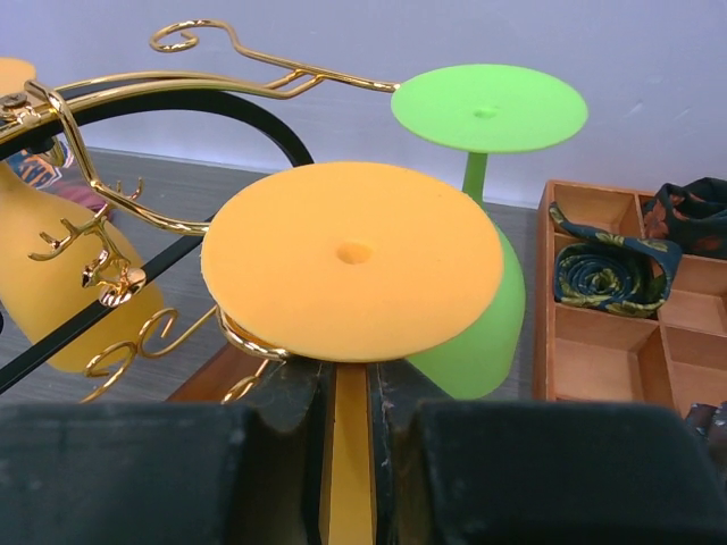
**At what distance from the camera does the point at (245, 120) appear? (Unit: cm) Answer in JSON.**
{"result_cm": 21.0}

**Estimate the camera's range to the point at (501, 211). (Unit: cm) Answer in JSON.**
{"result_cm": 51.9}

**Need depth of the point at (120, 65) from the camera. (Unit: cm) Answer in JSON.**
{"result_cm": 55.8}

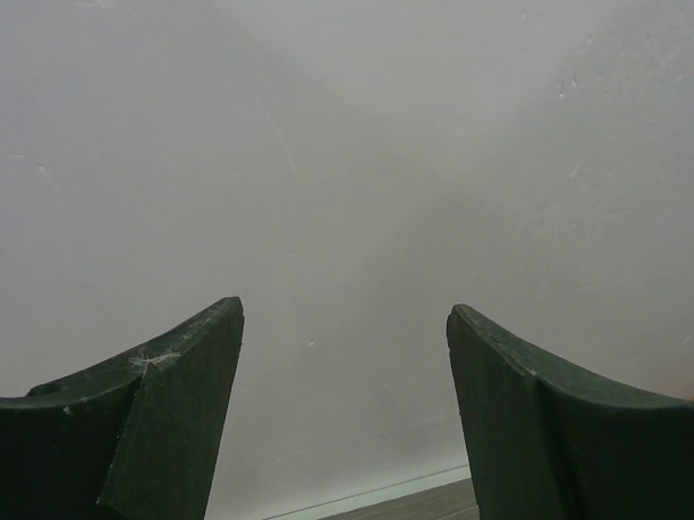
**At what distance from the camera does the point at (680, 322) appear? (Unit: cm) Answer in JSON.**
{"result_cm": 57.8}

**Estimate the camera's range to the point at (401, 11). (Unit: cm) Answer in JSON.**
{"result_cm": 34.7}

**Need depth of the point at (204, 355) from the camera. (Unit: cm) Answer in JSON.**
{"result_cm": 11.1}

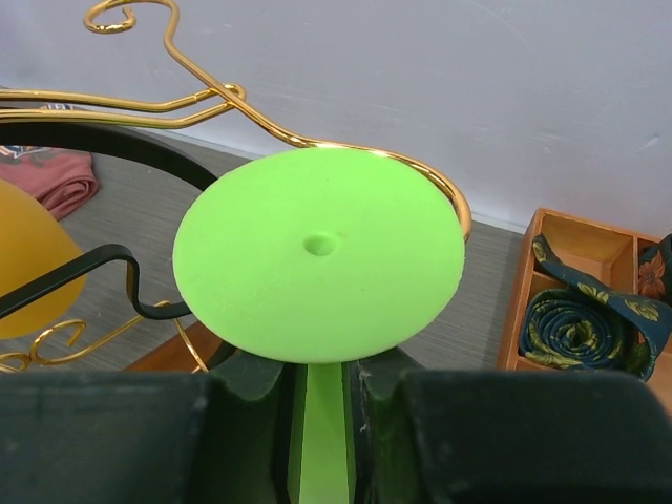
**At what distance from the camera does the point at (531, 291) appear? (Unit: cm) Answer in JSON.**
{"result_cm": 35.7}

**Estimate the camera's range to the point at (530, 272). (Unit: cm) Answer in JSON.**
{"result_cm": 35.6}

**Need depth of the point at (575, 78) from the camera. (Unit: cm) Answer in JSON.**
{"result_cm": 34.1}

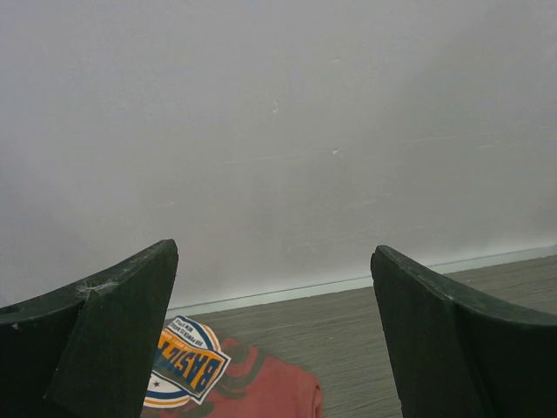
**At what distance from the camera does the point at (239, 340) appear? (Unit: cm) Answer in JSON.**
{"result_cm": 46.3}

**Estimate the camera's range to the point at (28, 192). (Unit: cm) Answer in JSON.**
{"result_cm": 35.2}

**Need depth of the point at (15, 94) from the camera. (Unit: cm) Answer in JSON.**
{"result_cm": 29.0}

